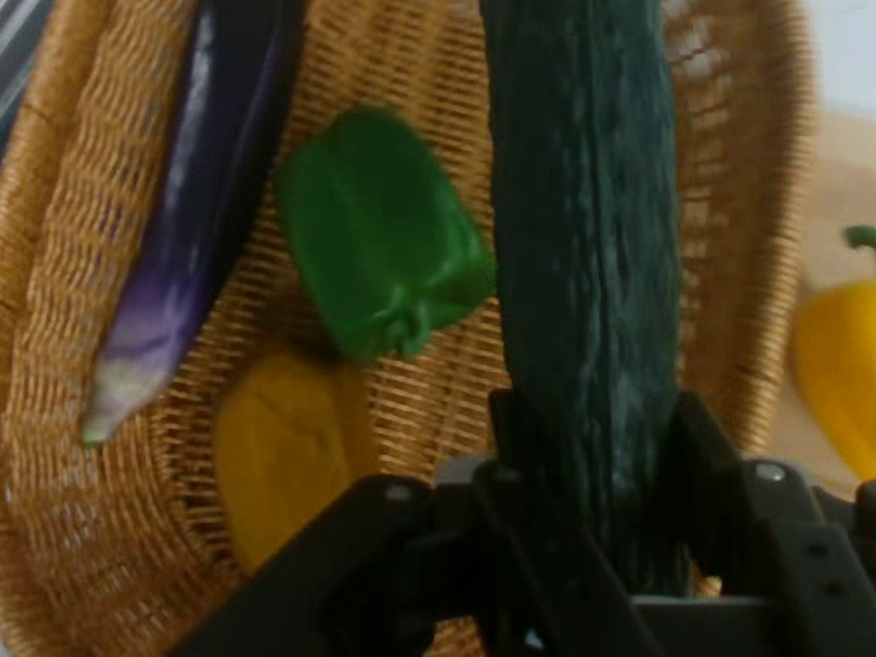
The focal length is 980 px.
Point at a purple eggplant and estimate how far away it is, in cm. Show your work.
Position in the image: (199, 170)
Opposite edges: (163, 189), (255, 215)
Apparent size = sqrt((255 - 163)**2 + (215 - 189)**2) = 96 px
Physical size ~ 3.5 cm
Distance from the camera = focal length * physical size / apparent size = 980 * 3.5 / 96 = 35.7 cm
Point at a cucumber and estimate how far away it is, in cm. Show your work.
Position in the image: (580, 203)
Opposite edges: (495, 243), (676, 231)
Apparent size = sqrt((676 - 495)**2 + (243 - 231)**2) = 181 px
Physical size ~ 2.9 cm
Distance from the camera = focal length * physical size / apparent size = 980 * 2.9 / 181 = 15.7 cm
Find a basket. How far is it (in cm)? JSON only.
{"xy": [47, 366], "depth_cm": 35.9}
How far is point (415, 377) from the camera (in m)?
0.375
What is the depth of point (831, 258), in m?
0.371
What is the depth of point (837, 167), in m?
0.380
